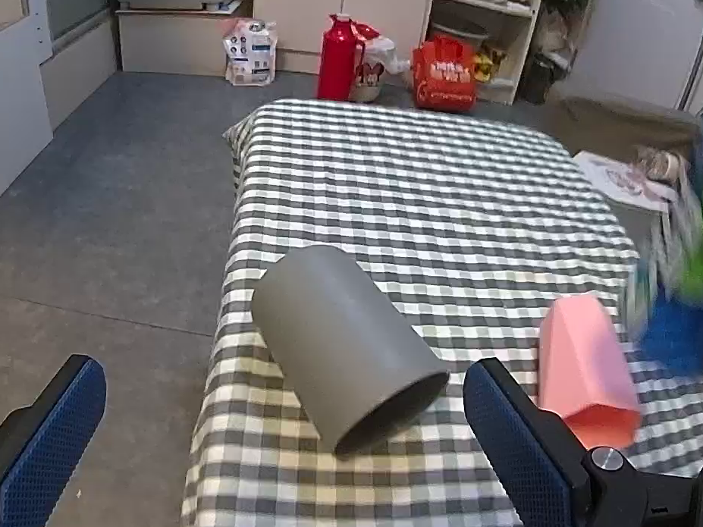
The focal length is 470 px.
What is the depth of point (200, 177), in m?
1.30
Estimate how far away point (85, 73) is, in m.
1.61
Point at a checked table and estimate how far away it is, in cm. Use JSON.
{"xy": [415, 199], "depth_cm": 41.3}
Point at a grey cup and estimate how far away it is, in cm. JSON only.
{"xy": [346, 346], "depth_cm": 21.1}
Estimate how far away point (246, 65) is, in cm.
175.1
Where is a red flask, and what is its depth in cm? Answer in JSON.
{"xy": [339, 58], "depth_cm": 151.1}
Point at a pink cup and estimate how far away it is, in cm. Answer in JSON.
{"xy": [589, 369], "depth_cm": 21.0}
